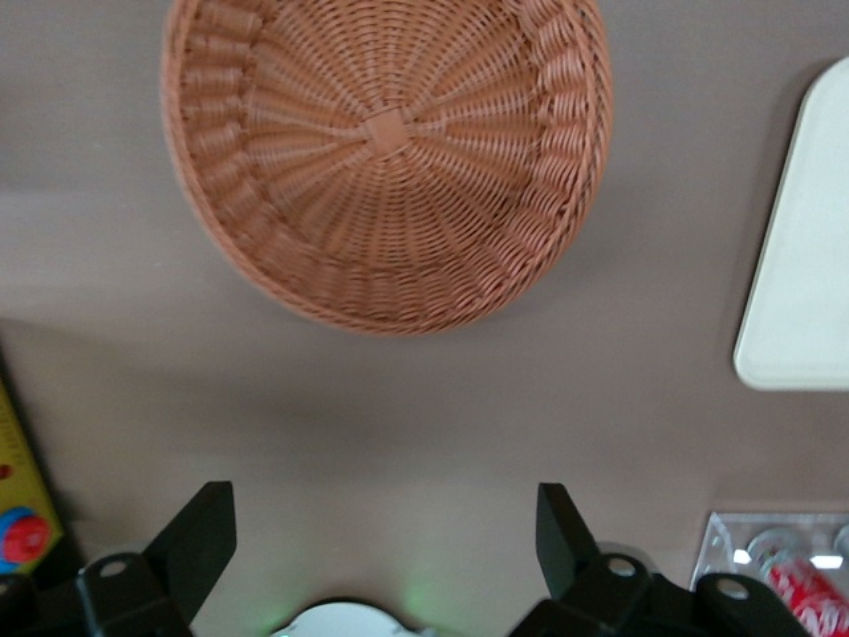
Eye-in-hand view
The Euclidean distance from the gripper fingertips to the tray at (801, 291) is 42 centimeters.
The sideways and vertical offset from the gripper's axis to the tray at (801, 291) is 33 centimeters to the right and 4 centimeters up.
